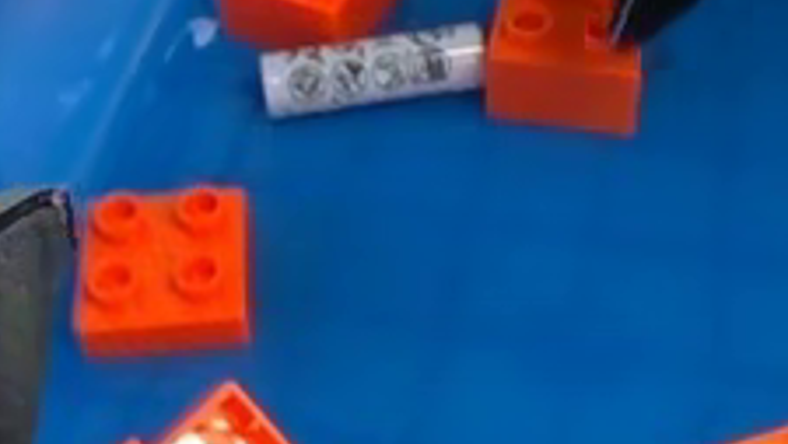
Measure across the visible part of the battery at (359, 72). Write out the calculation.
Physical span ≈ 4.4 cm
Edges: (261, 87), (483, 55)
Apparent span = √((483 − 261)² + (87 − 55)²) = 224 px
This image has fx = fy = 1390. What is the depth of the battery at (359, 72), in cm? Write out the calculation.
Depth = focal length × physical span ÷ apparent span = 1390 × 4.4 ÷ 224 = 27.3 cm
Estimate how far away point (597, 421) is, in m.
0.23
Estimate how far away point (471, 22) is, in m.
0.28
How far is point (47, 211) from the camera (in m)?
0.09
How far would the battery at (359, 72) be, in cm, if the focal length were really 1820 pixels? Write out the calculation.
Depth = focal length × physical span ÷ apparent span = 1820 × 4.4 ÷ 224 = 35.8 cm
